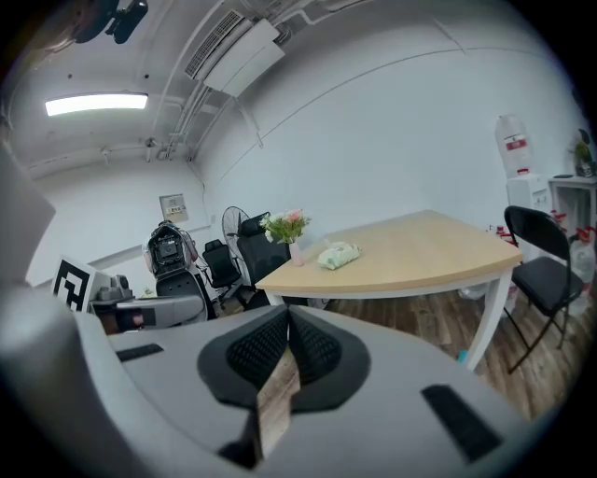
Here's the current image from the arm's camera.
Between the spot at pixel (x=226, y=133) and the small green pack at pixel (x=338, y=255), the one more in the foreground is the small green pack at pixel (x=338, y=255).
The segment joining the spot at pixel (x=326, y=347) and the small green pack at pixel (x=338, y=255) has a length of 1.7 ft.
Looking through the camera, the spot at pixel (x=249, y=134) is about 5.6 ft away.
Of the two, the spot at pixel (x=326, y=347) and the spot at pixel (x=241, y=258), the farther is the spot at pixel (x=241, y=258).
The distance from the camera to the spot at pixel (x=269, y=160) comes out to 5.4 ft.
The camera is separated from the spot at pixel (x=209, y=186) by 8.3 ft.
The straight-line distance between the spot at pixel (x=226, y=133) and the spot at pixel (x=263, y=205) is 5.0 ft.
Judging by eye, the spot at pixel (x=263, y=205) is 6.2 ft from the camera.
